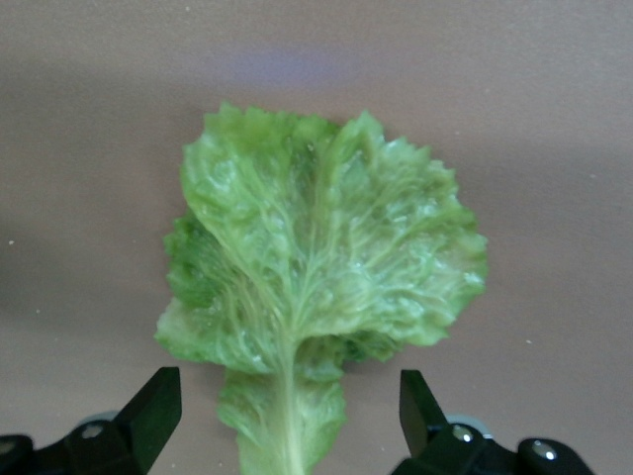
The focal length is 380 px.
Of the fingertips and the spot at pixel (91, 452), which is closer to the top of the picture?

The fingertips.

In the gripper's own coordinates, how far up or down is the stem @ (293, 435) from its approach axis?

Down: 0.6in.

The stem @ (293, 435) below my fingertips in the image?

Yes.

